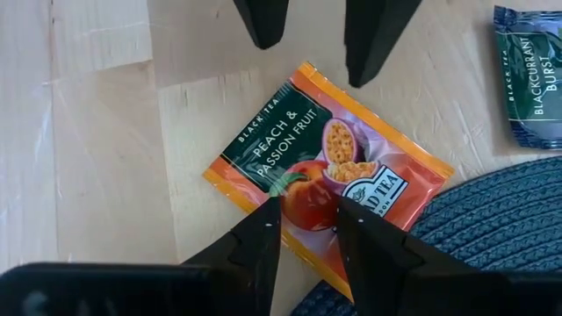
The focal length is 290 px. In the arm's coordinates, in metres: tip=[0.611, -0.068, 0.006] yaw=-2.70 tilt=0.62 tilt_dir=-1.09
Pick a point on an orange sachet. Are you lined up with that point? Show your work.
Orange sachet: at (299, 188)
Where the gripper would land if lowered vertically: (309, 210)
Gap right in the picture ≈ -0.004 m
Gap up in the picture ≈ 0.008 m
Picture right, in the arm's axes = (cos(yaw), sin(yaw)) = (cos(-2.70), sin(-2.70)) = (-0.904, -0.427)
Picture up, in the arm's axes = (-sin(yaw), cos(yaw)) = (0.427, -0.904)
Move = gap right × picture right + gap up × picture up = -0.004 × (-0.904, -0.427) + 0.008 × (0.427, -0.904) = (0.007, -0.006) m
New position = tip + move = (0.611, -0.068) + (0.007, -0.006) = (0.618, -0.074) m
Length of the move = √(0.007² + (-0.006)²) = 0.009 m
Lined up (within 0.02 m)? 0.009 < 0.02, so yes
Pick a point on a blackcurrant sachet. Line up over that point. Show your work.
Blackcurrant sachet: at (531, 74)
Where the gripper would land if lowered vertically: (309, 210)
Gap right in the picture ≈ 0.093 m
Gap up in the picture ≈ 0.054 m
Picture right, in the arm's axes = (cos(yaw), sin(yaw)) = (cos(-2.70), sin(-2.70)) = (-0.904, -0.427)
Picture up, in the arm's axes = (-sin(yaw), cos(yaw)) = (0.427, -0.904)
Move = gap right × picture right + gap up × picture up = 0.093 × (-0.904, -0.427) + 0.054 × (0.427, -0.904) = (-0.061, -0.089) m
New position = tip + move = (0.611, -0.068) + (-0.061, -0.089) = (0.550, -0.157) m
Length of the move = √((-0.061)² + (-0.089)²) = 0.108 m
Lined up before moving (within 0.02 m)? 0.108 ≥ 0.02, so no
